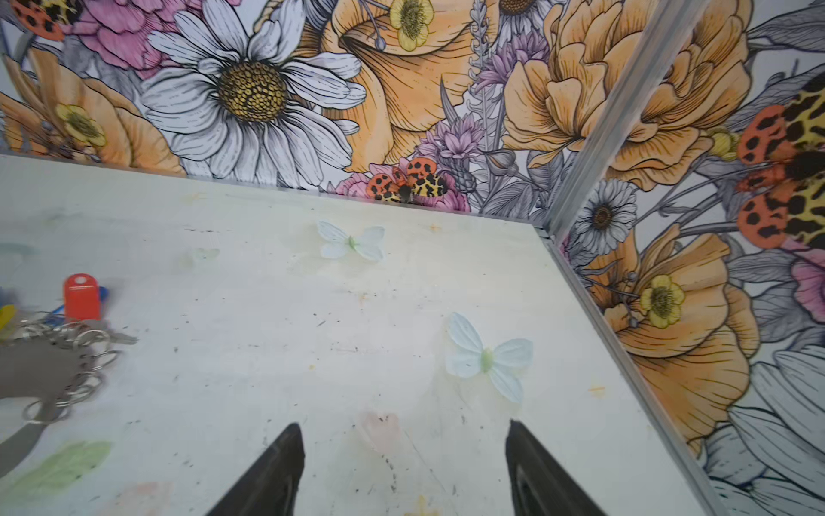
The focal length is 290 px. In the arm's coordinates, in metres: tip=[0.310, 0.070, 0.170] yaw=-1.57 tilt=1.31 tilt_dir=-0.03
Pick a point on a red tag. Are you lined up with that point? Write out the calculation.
Red tag: at (81, 296)
Going straight down, the gripper lands: below the picture
Offset right in the picture ≈ -0.288 m
Offset up in the picture ≈ 0.155 m
Picture right, in the arm's axes = (cos(yaw), sin(yaw)) = (cos(-1.57), sin(-1.57)) = (0.001, -1.000)
Picture up, in the arm's axes = (-sin(yaw), cos(yaw)) = (1.000, 0.001)
Move = offset right × picture right + offset up × picture up = -0.288 × (0.001, -1.000) + 0.155 × (1.000, 0.001) = (0.155, 0.288) m
New position = tip + move = (0.310, 0.070) + (0.155, 0.288) = (0.465, 0.358) m
Length of the move = √(0.155² + 0.288²) = 0.327 m
Lined up (within 0.02 m)? 0.327 ≥ 0.02, so no
